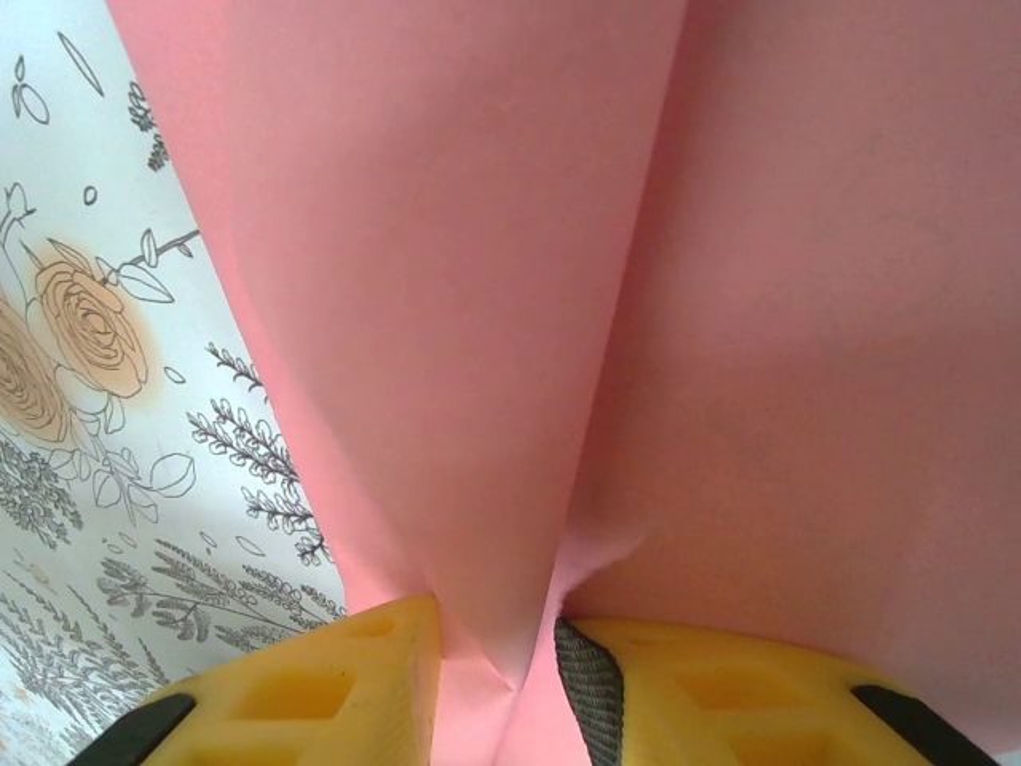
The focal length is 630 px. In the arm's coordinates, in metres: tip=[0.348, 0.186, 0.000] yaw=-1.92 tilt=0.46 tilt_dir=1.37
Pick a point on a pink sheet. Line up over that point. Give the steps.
Pink sheet: at (401, 240)
Where the gripper would land: (523, 619)
Offset right in the picture ≈ -0.014 m
Offset up in the picture ≈ 0.057 m
Picture right, in the arm's axes = (cos(yaw), sin(yaw)) = (cos(-1.92), sin(-1.92)) = (-0.342, -0.940)
Picture up, in the arm's axes = (-sin(yaw), cos(yaw)) = (0.940, -0.342)
Move = offset right × picture right + offset up × picture up = -0.014 × (-0.342, -0.940) + 0.057 × (0.940, -0.342) = (0.058, -0.006) m
New position = tip + move = (0.348, 0.186) + (0.058, -0.006) = (0.406, 0.180) m
Length of the move = √(0.058² + (-0.006)²) = 0.058 m
Lined up already (within 0.02 m)? 0.058 ≥ 0.02, so no
